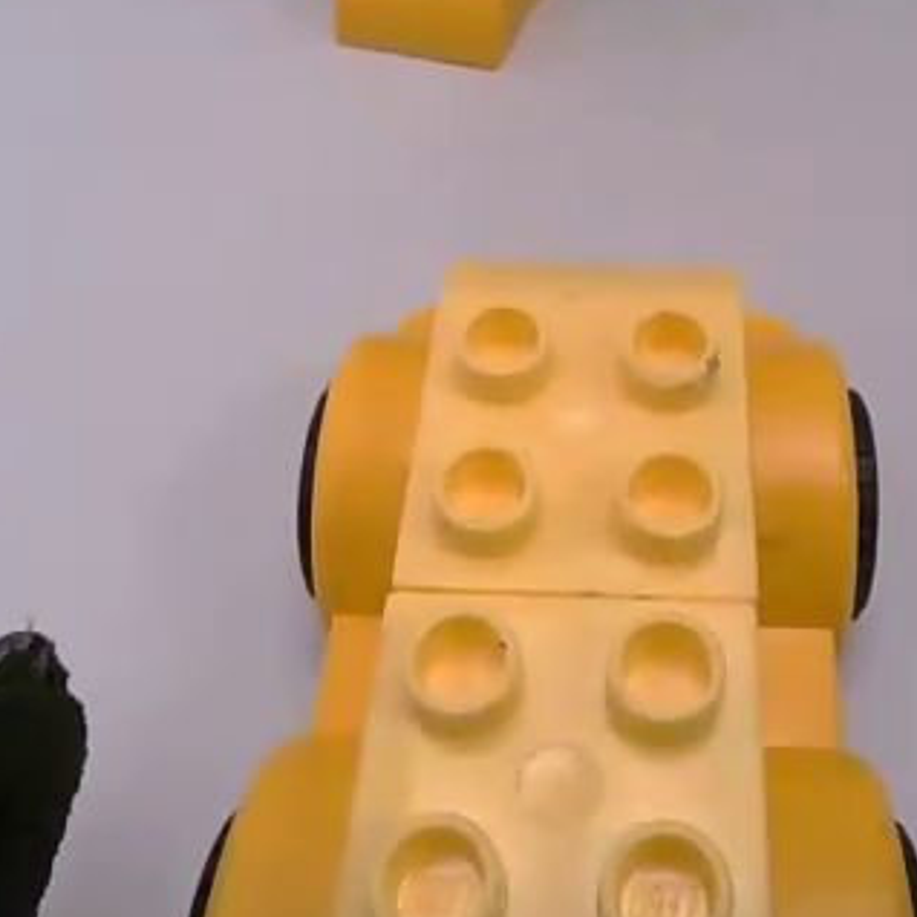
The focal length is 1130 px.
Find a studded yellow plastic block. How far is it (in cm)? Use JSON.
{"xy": [560, 811], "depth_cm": 8.4}
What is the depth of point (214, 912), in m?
0.086
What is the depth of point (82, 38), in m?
0.212
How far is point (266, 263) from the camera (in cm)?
17.4
